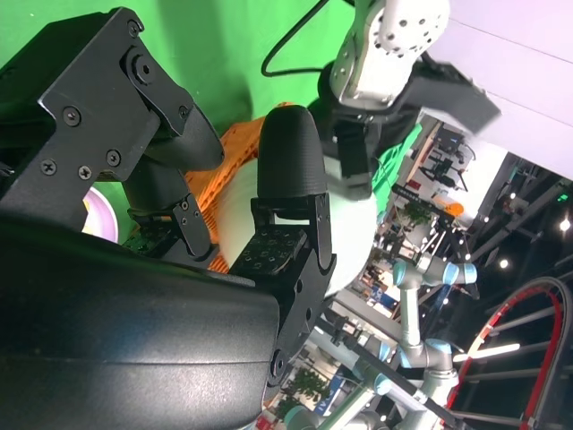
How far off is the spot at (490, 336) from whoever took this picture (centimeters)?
501.7 centimeters, roughly.
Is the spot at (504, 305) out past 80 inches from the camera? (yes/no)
yes
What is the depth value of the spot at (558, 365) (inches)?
140.1 inches, roughly.
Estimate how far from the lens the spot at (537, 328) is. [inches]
It's 176.4 inches away.
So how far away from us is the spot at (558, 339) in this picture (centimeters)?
Somewhere near 380.2 centimeters.
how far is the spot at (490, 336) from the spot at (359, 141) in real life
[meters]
5.762 meters or so.
